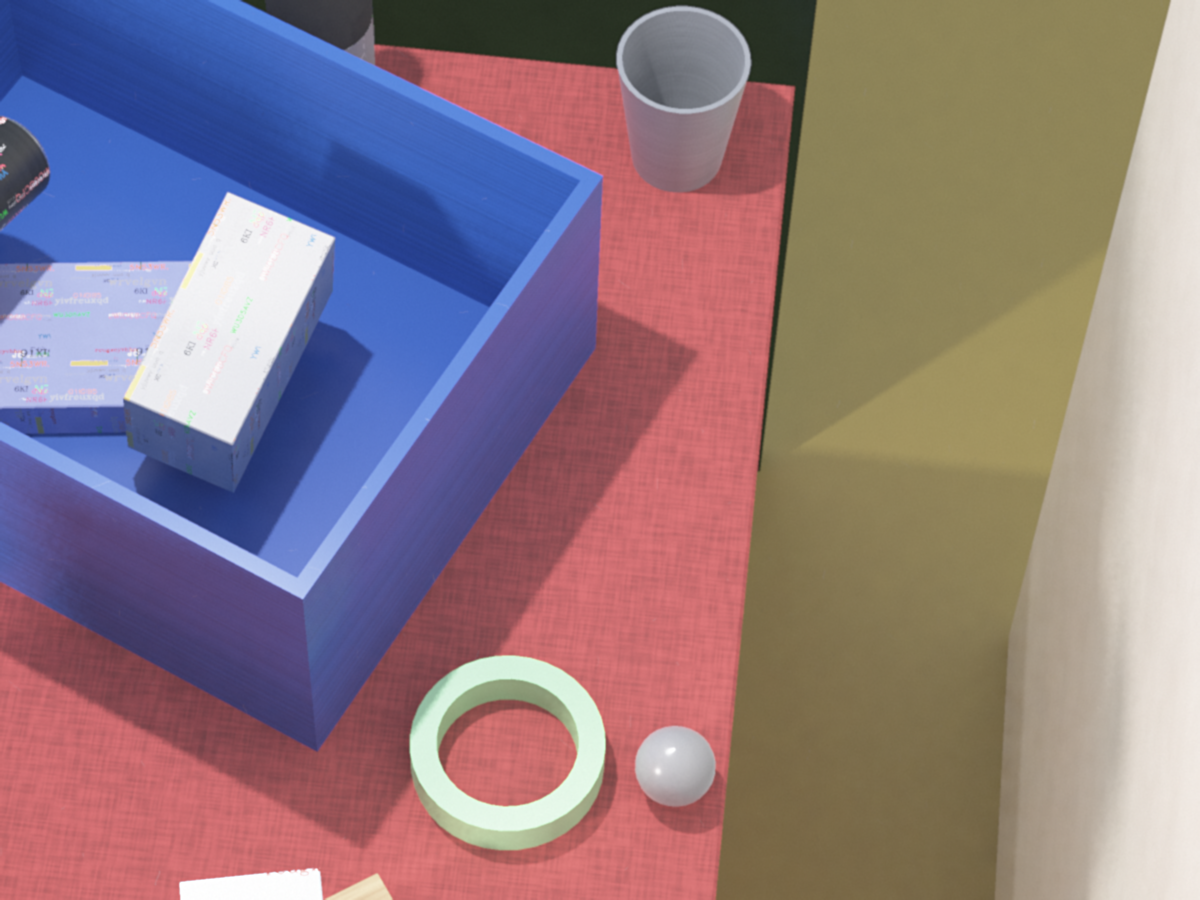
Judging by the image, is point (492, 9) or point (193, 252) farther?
point (492, 9)

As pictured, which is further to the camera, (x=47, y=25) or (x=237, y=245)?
(x=47, y=25)

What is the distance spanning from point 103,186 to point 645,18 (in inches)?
13.16

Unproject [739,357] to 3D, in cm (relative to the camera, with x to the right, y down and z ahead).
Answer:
(8.0, -5.3, 207.7)

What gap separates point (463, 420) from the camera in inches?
75.00

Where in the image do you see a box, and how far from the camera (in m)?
[229, 342], 1.944 m

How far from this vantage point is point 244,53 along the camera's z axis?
2.011m

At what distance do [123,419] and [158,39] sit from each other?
0.714 ft

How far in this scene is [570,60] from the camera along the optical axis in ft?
7.878

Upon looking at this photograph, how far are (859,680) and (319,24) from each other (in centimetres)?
89.6

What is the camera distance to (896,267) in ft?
9.603

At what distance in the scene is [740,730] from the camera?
270.6 cm

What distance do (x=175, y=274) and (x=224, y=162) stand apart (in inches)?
3.67

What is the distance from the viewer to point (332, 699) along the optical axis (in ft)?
6.301

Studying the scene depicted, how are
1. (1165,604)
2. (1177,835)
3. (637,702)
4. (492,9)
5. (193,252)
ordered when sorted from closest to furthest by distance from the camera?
(1177,835) < (1165,604) < (637,702) < (193,252) < (492,9)

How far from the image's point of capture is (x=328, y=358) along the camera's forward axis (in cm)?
206.6

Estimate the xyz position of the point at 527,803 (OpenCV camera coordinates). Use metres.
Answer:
(-0.039, 0.189, 1.927)

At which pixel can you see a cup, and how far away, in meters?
(681,94), 2.142 meters

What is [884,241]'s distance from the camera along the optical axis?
294.0cm
